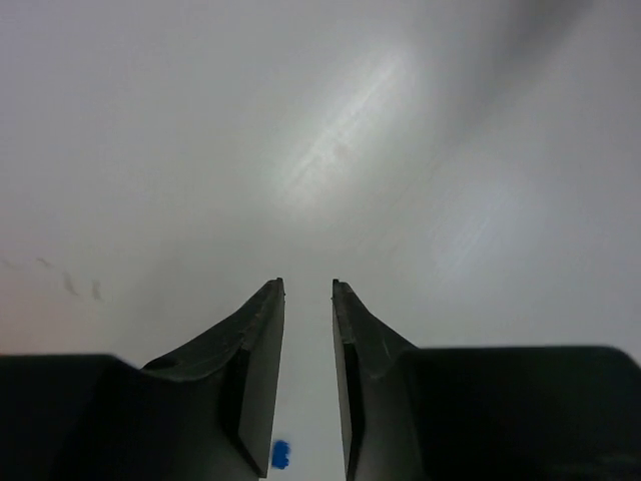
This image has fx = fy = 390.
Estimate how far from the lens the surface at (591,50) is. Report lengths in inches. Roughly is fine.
12

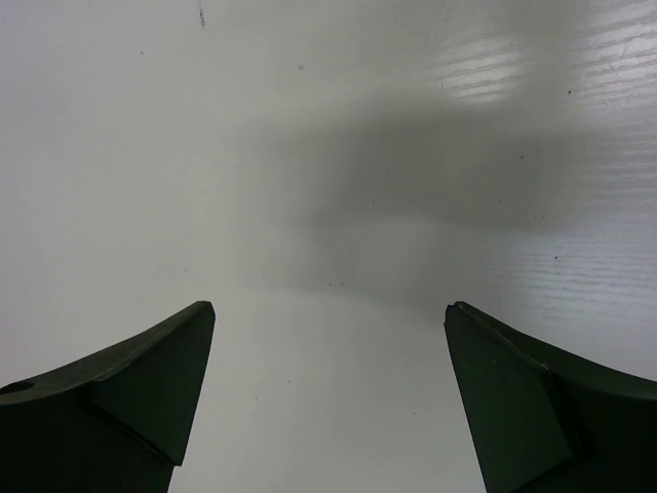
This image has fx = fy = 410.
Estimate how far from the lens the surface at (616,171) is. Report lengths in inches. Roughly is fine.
6

